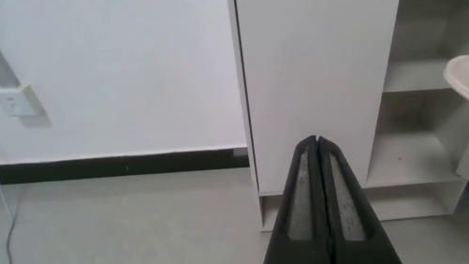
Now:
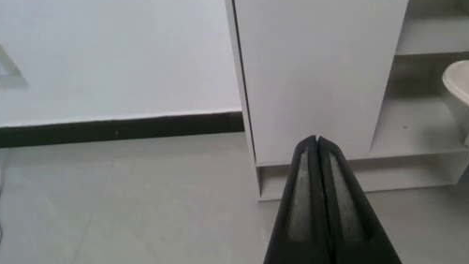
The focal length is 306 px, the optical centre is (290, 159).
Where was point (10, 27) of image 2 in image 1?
[42, 74]
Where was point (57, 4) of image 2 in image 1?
[85, 53]
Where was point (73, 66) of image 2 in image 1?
[93, 106]
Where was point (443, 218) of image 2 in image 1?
[442, 247]
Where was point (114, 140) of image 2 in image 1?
[124, 176]
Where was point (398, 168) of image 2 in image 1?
[395, 198]
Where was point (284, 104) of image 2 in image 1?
[284, 136]
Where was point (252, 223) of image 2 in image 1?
[254, 253]
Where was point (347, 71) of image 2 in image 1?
[341, 106]
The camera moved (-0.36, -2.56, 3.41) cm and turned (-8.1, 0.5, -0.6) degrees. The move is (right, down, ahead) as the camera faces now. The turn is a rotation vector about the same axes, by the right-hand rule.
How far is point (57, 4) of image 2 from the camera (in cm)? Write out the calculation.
Same point in image 1: (85, 53)
Lens distortion: small
Corrected for the turn = (85, 53) rotated by (8.1, -0.5, 0.6) degrees = (69, -2)
Shift in x = 69 - 57 = 12 px
Pixels from centre = 69 - 290 = -221 px
Depth = (focal length * move right - pixels from centre * move ahead) / shift = (306 * (-0.36) - (-221) * 3.41) / 12 = (-110.16 - (-753.61)) / 12 = 643.45 / 12 = 53.6 cm
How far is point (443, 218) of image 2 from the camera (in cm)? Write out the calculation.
Same point in image 1: (442, 247)
Lens distortion: small
Corrected for the turn = (442, 247) rotated by (8.1, -0.5, 0.6) degrees = (434, 203)
Shift in y = 203 - 218 = -15 px
Pixels from centre = 203 - 159 = 44 px
Depth = (focal length * move down - pixels from centre * move ahead) / shift = (306 * (-2.56) - 44 * 3.41) / (-15) = (-783.36 - 150.04) / (-15) = -933.4 / (-15) = 62.2 cm
